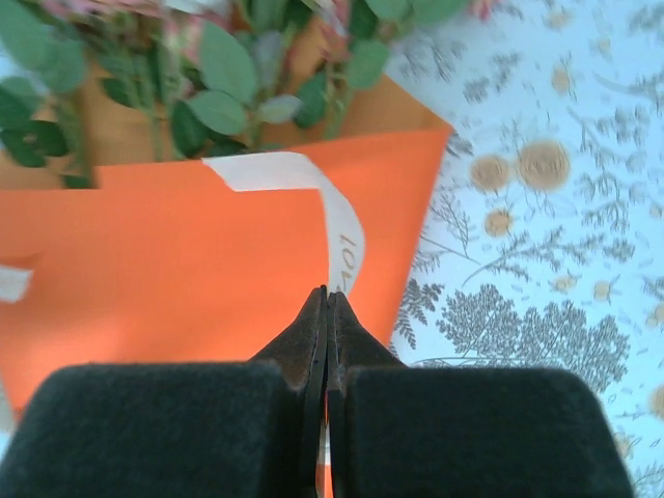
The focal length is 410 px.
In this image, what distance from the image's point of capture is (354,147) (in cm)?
26.8

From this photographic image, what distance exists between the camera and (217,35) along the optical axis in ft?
0.87

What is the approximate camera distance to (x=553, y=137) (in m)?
0.31

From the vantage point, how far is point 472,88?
31.6 cm

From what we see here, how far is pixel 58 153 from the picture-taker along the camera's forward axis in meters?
0.31

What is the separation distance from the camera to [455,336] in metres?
0.32

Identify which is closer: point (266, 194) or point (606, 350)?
point (266, 194)

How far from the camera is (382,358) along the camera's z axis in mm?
85

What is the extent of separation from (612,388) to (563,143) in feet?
0.62

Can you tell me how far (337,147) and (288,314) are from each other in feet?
0.39

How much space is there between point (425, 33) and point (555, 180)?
0.15 meters

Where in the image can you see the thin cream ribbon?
(342, 233)

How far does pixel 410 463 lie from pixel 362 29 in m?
0.29

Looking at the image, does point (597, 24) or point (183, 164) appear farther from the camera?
point (597, 24)

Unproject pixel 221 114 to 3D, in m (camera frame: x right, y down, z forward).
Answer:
(-0.080, -0.094, 0.287)

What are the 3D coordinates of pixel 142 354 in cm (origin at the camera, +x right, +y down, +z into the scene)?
(-13.9, 7.8, 29.4)

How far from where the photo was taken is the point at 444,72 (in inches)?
12.48

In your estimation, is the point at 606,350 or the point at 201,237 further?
the point at 606,350
